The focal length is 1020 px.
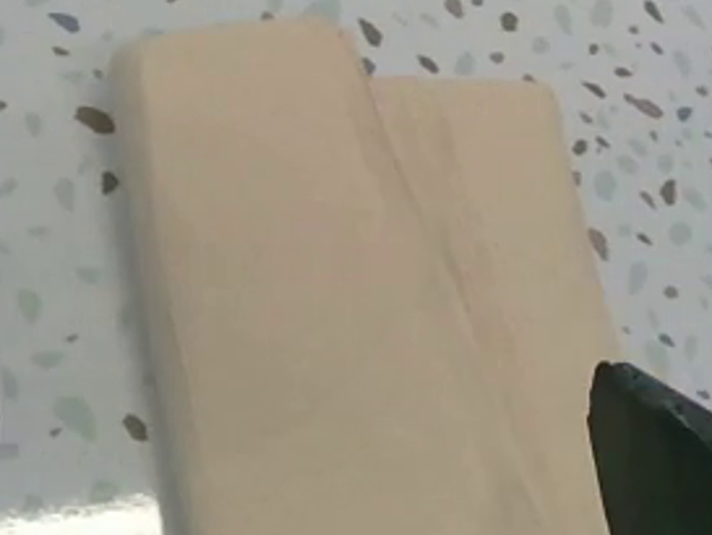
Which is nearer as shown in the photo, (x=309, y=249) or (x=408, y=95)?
(x=309, y=249)

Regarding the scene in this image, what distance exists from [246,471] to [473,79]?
277 millimetres

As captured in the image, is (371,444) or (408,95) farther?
(408,95)

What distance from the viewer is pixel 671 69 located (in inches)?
26.79

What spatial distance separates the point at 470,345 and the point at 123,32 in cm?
23.8

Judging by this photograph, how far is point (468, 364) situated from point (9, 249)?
22.5 centimetres

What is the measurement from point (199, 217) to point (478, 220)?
0.160 m

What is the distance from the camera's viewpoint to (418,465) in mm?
485

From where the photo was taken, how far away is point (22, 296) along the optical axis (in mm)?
447

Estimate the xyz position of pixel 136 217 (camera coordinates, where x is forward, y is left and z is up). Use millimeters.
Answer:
(467, 101, 23)

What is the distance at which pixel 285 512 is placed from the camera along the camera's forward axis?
458 millimetres

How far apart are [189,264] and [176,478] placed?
9.4 centimetres

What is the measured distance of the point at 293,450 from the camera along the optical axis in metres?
0.465

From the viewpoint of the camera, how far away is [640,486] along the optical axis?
0.126 metres

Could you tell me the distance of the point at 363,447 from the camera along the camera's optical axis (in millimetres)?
477

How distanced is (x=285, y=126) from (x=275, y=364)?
11.6 cm

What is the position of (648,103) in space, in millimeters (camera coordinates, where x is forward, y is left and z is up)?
(659, -190, 107)

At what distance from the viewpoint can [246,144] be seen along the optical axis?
19.04 inches

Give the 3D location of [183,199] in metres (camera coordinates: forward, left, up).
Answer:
(0.464, 0.079, 0.031)

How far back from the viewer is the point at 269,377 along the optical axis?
0.466 meters
